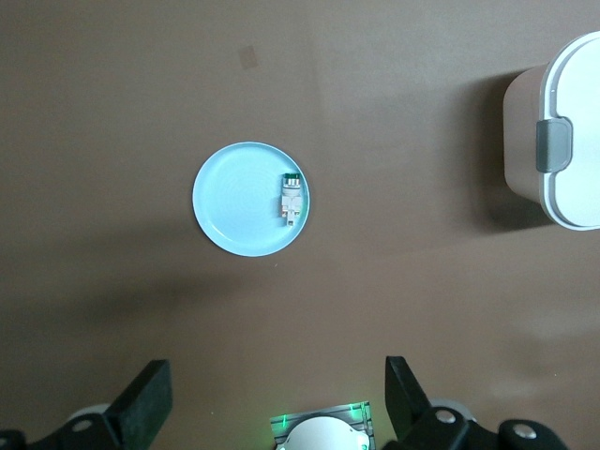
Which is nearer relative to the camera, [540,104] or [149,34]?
[540,104]

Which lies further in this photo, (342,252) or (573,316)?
(573,316)

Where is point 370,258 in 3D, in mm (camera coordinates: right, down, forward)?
(117, 51, 627)

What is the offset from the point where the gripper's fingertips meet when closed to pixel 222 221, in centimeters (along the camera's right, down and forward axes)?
(-12.1, -7.4, 43.1)

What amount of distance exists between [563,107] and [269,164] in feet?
1.30

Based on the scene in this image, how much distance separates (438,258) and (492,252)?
0.10m

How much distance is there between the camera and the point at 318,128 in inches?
22.38

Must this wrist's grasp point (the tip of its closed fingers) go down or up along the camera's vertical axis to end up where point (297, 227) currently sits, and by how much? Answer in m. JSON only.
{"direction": "up", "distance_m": 0.065}

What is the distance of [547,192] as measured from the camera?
0.46 metres

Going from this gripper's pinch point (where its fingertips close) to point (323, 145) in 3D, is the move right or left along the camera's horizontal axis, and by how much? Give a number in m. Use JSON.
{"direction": "right", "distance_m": 0.043}

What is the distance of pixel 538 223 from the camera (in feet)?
2.05

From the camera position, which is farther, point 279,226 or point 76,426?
point 279,226

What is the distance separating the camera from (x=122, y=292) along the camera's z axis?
0.62m

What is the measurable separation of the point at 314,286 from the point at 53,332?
18.43 inches

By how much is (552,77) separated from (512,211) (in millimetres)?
251

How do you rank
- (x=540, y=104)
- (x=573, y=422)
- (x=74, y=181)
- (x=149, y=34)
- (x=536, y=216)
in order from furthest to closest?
(x=573, y=422), (x=536, y=216), (x=74, y=181), (x=149, y=34), (x=540, y=104)

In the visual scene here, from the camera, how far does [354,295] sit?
2.113ft

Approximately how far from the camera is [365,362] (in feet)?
2.23

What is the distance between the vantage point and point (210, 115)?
0.56 m

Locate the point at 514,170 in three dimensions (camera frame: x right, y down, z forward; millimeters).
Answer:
(321, -90, 549)

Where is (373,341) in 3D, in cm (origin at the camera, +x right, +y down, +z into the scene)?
(13.0, 20.8, 66.9)

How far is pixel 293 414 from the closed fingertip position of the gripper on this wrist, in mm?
617

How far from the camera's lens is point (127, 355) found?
2.150 ft

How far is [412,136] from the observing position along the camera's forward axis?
1.894ft

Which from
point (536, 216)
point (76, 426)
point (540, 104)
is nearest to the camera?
point (76, 426)

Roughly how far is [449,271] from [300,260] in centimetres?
26.5

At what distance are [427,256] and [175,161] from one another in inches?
17.68
